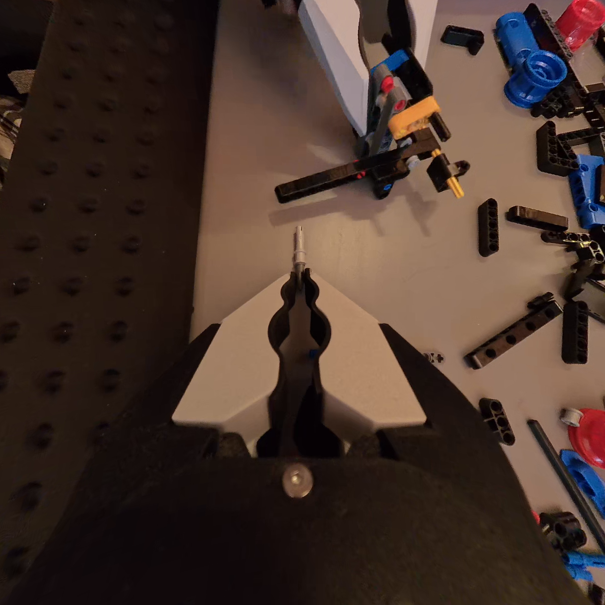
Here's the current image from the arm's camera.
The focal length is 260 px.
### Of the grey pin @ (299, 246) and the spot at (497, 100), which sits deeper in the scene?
The spot at (497, 100).

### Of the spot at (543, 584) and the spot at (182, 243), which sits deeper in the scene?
The spot at (182, 243).

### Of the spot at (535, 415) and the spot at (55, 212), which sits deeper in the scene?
The spot at (535, 415).

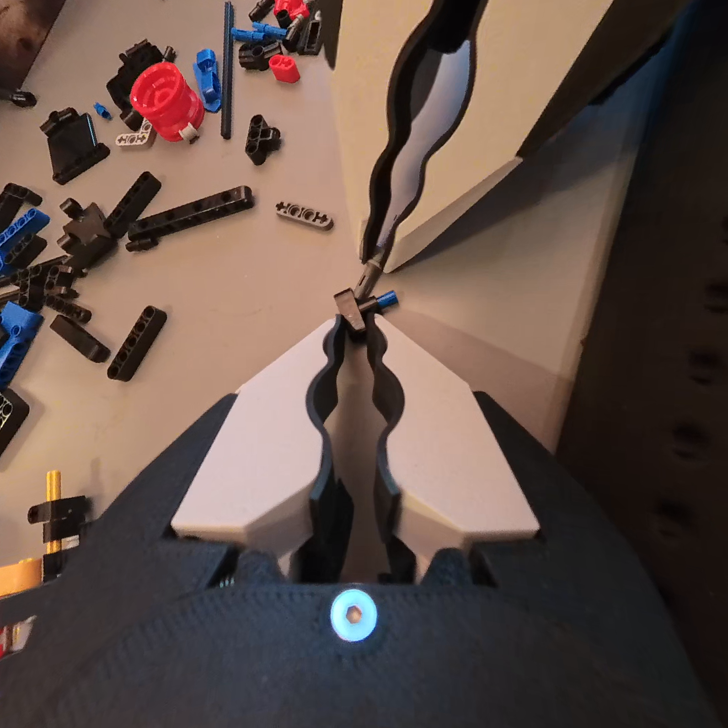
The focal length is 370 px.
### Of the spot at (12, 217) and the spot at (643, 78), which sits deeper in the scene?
The spot at (12, 217).

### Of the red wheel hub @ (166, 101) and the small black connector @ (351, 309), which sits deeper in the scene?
The red wheel hub.

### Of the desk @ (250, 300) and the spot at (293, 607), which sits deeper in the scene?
The desk @ (250, 300).

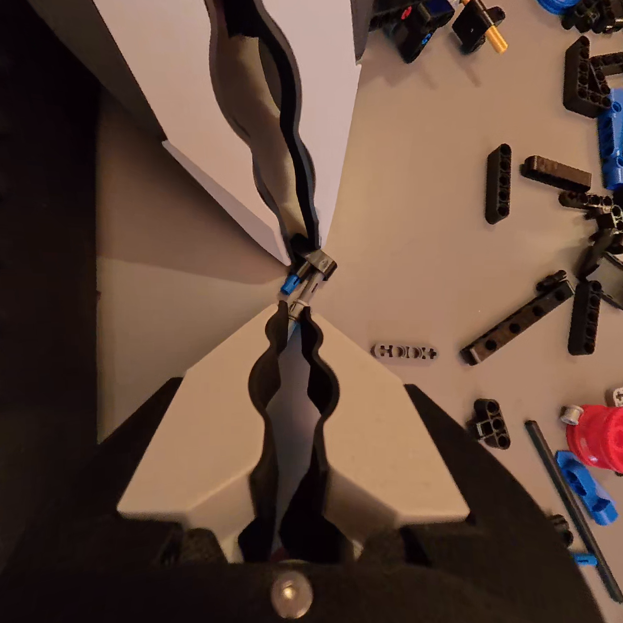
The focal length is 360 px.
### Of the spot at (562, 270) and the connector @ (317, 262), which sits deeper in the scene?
The spot at (562, 270).

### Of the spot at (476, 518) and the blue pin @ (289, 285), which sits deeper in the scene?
The blue pin @ (289, 285).

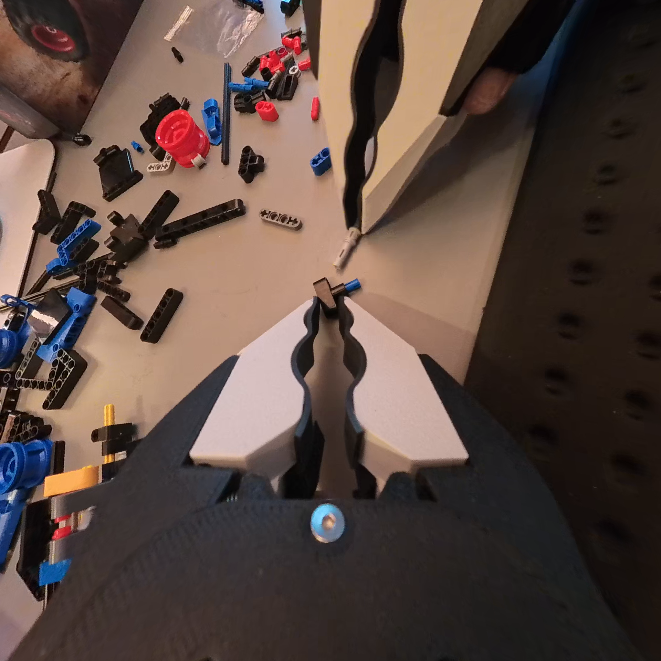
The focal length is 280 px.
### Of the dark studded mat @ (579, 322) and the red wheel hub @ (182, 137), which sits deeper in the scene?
The red wheel hub.

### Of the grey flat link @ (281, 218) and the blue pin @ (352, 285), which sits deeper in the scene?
The grey flat link.

